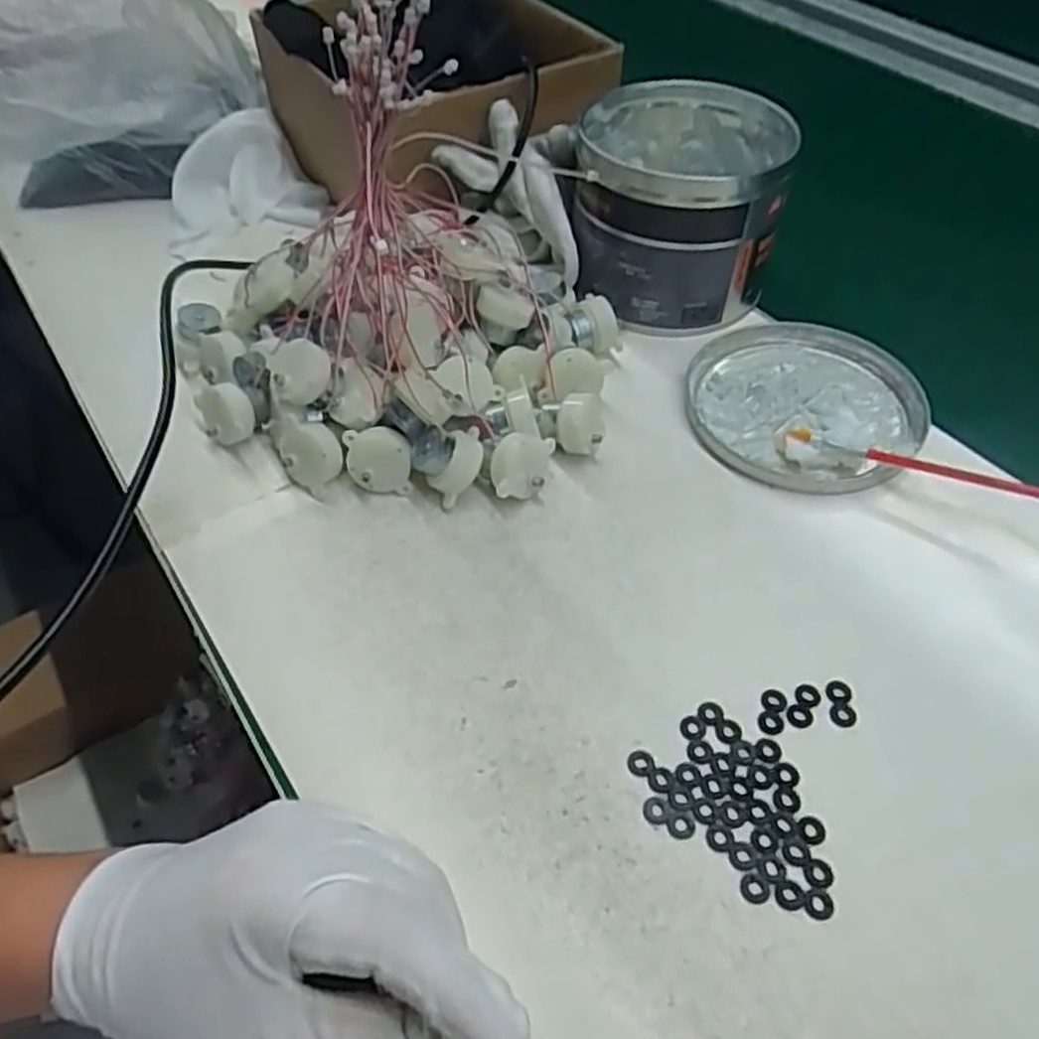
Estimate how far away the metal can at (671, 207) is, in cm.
50.3
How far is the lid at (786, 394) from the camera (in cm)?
45.6
